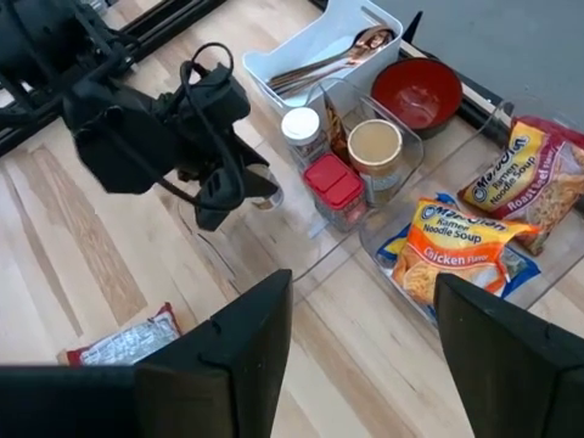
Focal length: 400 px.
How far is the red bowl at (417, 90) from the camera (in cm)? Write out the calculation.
True size ≈ 11.2 cm
Edges: (387, 66), (453, 115)
Size in the image = √((453 - 387)² + (115 - 66)²) = 82 px
Depth = focal length × true size / size in the image = 400 × 11.2 / 82 = 54.6 cm
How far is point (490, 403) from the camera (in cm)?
7.7
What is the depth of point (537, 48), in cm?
163.4
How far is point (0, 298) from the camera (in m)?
0.560
